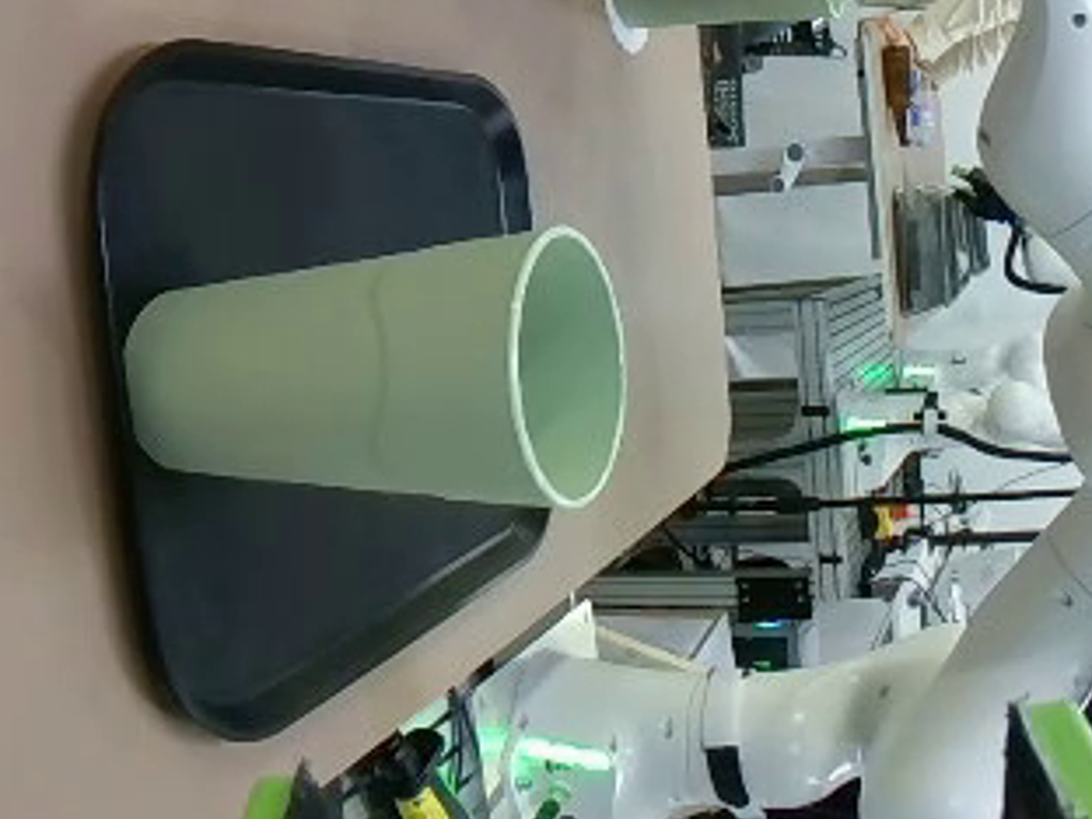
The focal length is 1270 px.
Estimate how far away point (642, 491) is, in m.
0.976
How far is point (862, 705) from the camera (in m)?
0.855
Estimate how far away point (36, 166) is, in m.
0.375
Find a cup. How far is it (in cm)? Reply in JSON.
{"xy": [460, 369], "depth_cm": 35.3}
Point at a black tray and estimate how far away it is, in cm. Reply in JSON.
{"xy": [243, 162], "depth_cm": 48.7}
